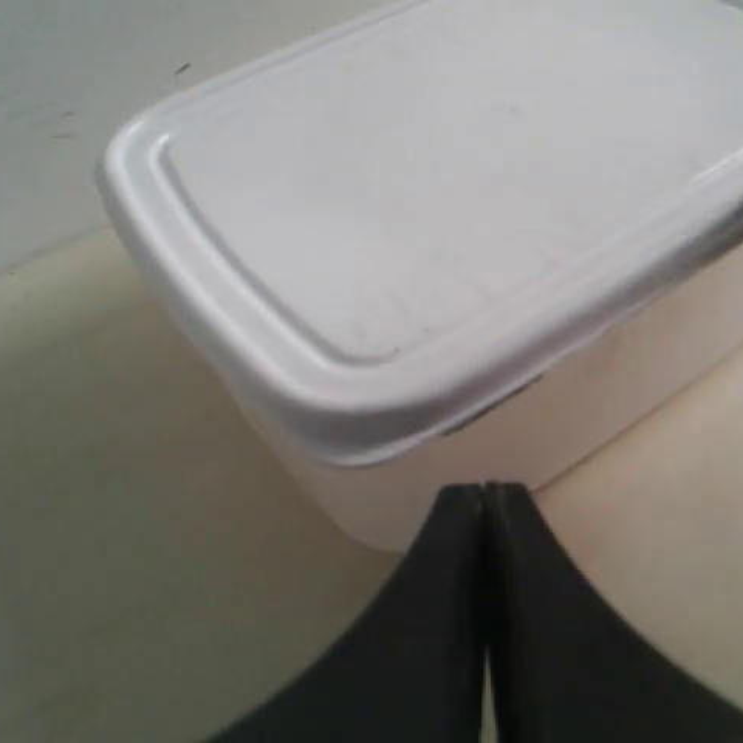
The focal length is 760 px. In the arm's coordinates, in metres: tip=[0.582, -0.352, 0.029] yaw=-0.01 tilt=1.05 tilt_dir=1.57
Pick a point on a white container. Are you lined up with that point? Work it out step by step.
White container: at (494, 202)
Going straight down, the gripper lands at: (488, 656)
Error right in the image ≈ 0.003 m
Error up in the image ≈ 0.072 m
Image right, in the arm's axes = (cos(yaw), sin(yaw)) = (cos(-0.01), sin(-0.01)) = (1.000, -0.010)
Image up, in the arm's axes = (-sin(yaw), cos(yaw)) = (0.010, 1.000)
Move = error right × image right + error up × image up = 0.003 × (1.000, -0.010) + 0.072 × (0.010, 1.000) = (0.004, 0.072) m
Target = tip + move = (0.582, -0.352) + (0.004, 0.072) = (0.586, -0.280) m
Length of the move = √(0.004² + 0.072²) = 0.072 m
Lined up (within 0.02 m)? 0.072 ≥ 0.02, so no
